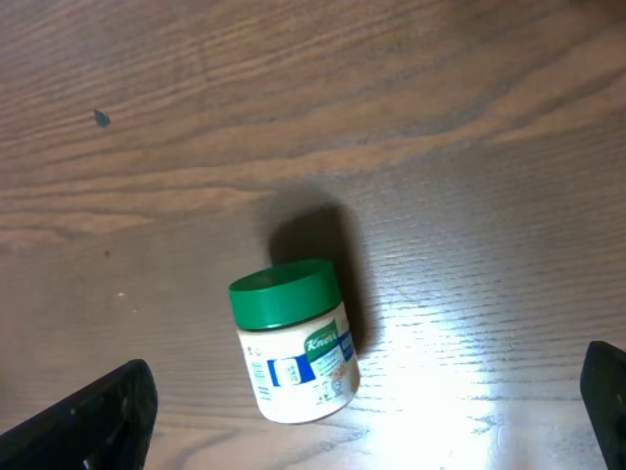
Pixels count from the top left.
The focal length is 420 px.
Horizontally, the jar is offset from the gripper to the left.
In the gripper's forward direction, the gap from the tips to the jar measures 11 centimetres.
